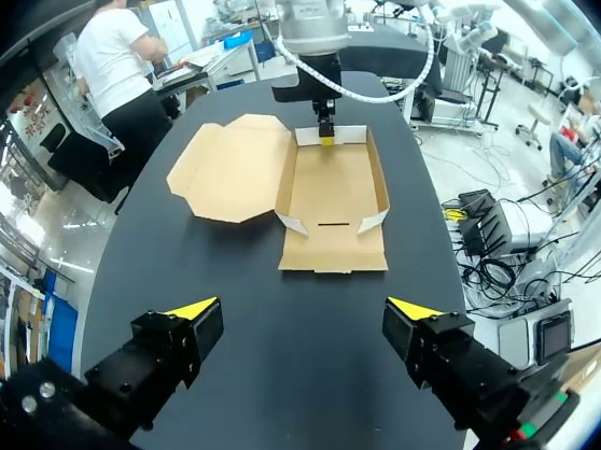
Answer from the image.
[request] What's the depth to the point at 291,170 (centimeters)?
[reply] 39.1 cm
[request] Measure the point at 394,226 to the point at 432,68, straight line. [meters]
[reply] 1.191 m
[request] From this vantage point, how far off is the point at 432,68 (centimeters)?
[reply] 87.2 cm
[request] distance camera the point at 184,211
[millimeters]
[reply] 402 mm
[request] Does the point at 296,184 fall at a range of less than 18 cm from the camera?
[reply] Nope
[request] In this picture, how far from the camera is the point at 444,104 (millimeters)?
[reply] 1231 mm
